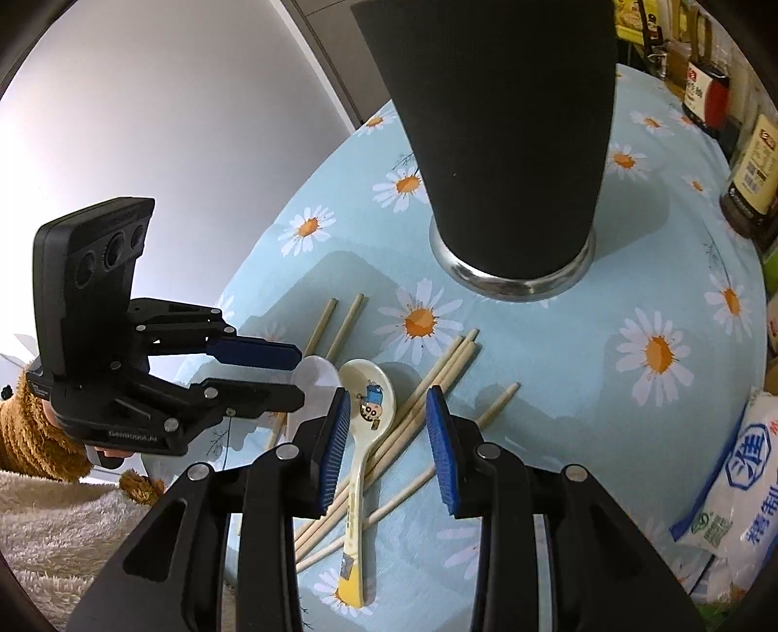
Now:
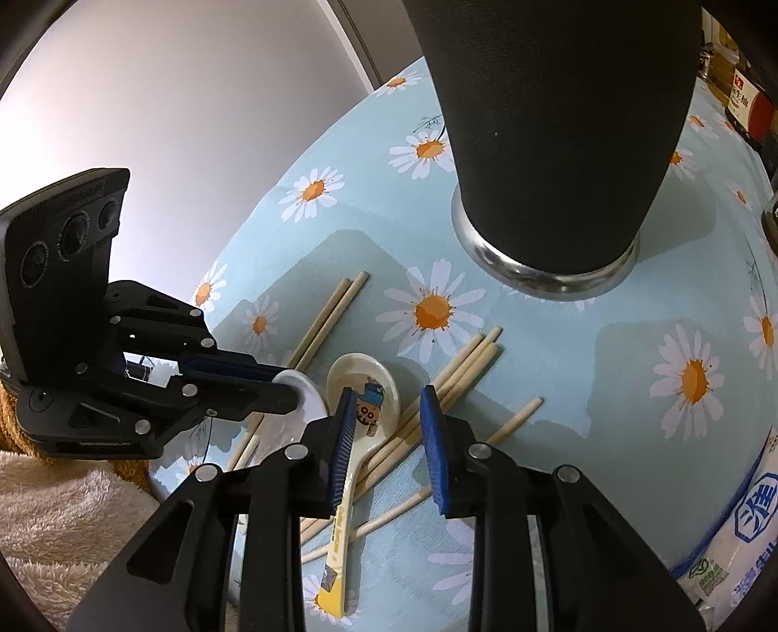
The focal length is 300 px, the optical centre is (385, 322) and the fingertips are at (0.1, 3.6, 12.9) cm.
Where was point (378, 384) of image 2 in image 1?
[377, 385]
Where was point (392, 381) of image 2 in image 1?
[388, 382]
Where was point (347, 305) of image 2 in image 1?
[347, 323]
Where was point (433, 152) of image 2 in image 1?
[411, 186]
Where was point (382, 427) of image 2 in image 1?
[383, 421]
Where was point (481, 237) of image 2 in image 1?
[455, 256]
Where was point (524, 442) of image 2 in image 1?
[506, 424]
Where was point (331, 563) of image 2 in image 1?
[348, 550]
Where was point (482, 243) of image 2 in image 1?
[456, 262]
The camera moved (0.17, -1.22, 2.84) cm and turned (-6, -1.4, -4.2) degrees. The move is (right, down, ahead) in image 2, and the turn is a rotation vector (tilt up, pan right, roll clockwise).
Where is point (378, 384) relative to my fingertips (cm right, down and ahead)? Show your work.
In image 1: (377, 385)
Lens distortion: small
Corrected for the turn = (377, 385) rotated by (6, 1.4, 4.2) degrees = (381, 352)
Shift in y = 352 - 384 = -32 px
Pixels from centre = 352 - 322 = 30 px
Depth = (focal length * move down - pixels from centre * move ahead) / shift = (300 * (-1.22) - 30 * 2.84) / (-32) = (-366 - 85.2) / (-32) = -451.2 / (-32) = 14.1 cm
Right of the camera = (x - centre x) * depth / focal length = (378 - 385) * 14.1 / 300 = -0.3 cm
Down from the camera = (y - centre y) * depth / focal length = (384 - 322) * 14.1 / 300 = 2.9 cm
Offset = (right, down, depth) - fingertips = (-0.3, 2.9, 14.1) - (0.1, 3.6, 12.9) = (-0.4, -0.7, 1.2) cm
Between the fingers? maybe
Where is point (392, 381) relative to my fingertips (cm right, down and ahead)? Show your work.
In image 1: (388, 382)
Lens distortion: small
Corrected for the turn = (388, 382) rotated by (6, 1.4, 4.2) degrees = (392, 350)
Shift in y = 350 - 381 = -31 px
Pixels from centre = 350 - 322 = 28 px
Depth = (focal length * move down - pixels from centre * move ahead) / shift = (300 * (-1.22) - 28 * 2.84) / (-31) = (-366 - 79.52) / (-31) = -445.52 / (-31) = 14.4 cm
Right of the camera = (x - centre x) * depth / focal length = (392 - 385) * 14.4 / 300 = 0.3 cm
Down from the camera = (y - centre y) * depth / focal length = (381 - 322) * 14.4 / 300 = 2.8 cm
Offset = (right, down, depth) - fingertips = (0.3, 2.8, 14.4) - (0.1, 3.6, 12.9) = (0.2, -0.8, 1.5) cm
Between the fingers? no
